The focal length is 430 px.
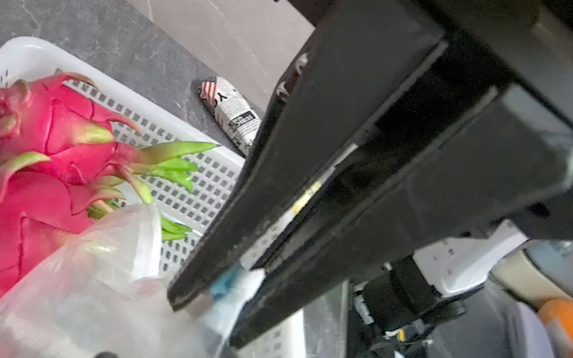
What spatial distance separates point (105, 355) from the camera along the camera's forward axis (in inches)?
3.40

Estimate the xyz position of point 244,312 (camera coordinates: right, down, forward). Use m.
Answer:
(-0.010, 0.027, 0.100)

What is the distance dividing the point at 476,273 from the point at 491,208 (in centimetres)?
46.9

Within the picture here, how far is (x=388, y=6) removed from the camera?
0.089m

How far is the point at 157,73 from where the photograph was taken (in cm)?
66.9

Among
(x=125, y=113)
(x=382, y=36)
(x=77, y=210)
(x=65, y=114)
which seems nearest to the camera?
(x=382, y=36)

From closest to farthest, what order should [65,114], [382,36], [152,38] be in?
[382,36] < [65,114] < [152,38]

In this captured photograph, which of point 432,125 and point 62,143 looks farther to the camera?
point 62,143

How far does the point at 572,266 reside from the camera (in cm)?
98.0

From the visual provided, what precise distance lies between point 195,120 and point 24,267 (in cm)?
42.5

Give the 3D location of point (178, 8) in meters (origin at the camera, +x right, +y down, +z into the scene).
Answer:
(-0.211, -0.319, 0.812)

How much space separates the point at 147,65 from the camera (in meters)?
0.662

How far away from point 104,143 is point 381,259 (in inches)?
12.64

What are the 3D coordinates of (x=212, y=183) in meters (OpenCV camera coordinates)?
(-0.087, 0.004, 0.501)

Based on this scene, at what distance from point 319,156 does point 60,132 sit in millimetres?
305

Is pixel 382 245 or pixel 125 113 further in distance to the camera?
pixel 125 113

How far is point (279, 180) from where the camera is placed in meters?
0.094

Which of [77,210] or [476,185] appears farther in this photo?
[77,210]

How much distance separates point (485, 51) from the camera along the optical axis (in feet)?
0.298

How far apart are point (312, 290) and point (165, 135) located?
393mm

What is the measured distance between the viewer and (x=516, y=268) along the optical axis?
0.989 metres

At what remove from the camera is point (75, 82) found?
1.318 ft

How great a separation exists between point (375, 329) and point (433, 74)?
0.582 meters
